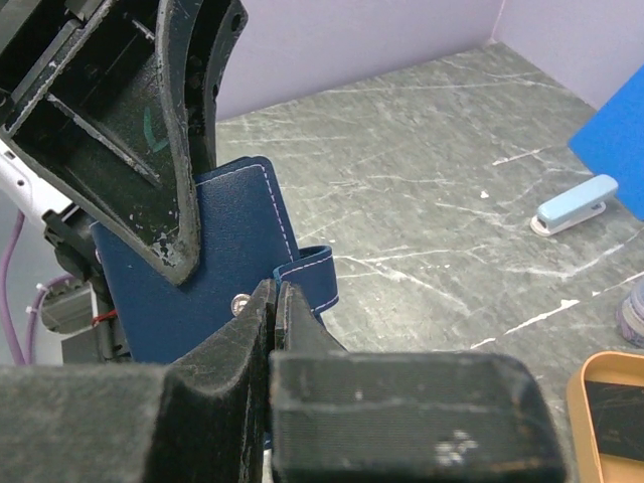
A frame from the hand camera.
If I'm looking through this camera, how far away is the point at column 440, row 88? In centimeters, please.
~76.8 cm
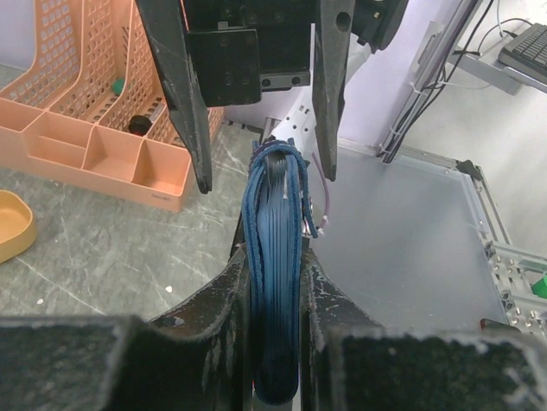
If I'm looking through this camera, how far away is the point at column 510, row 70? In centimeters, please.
~53.9 cm
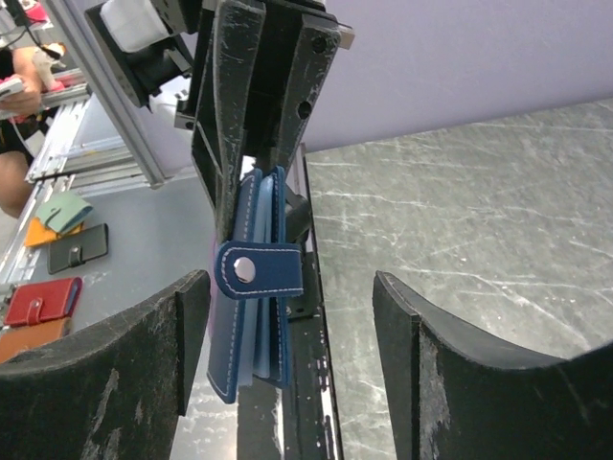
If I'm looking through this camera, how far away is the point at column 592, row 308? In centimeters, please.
~52.7 cm
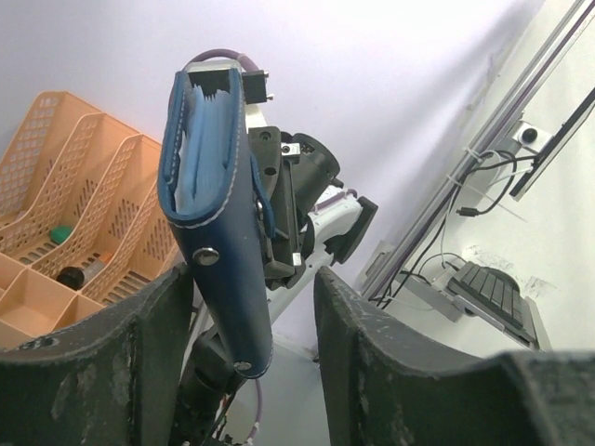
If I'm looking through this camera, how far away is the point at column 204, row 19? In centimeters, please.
~69.7 cm
